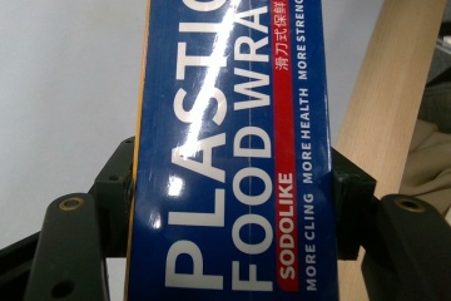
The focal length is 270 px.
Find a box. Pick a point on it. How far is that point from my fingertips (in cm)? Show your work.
Where the fingertips would meet: at (217, 155), depth: about 11.2 cm
Box: at (232, 235), depth: about 7.3 cm
Ahead = object depth - fingertip depth = 7.3 - 11.2 = -3.9 cm
Right of the fingertips: about 0.1 cm
Down from the fingertips: about 2.1 cm
Straight-line distance = sqrt(ahead^2 + right^2 + down^2) = sqrt((-3.9)^2 + 0.1^2 + 2.1^2) = 4.4 cm
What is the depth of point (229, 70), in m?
0.085
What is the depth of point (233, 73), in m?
0.085
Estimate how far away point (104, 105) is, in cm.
19.8
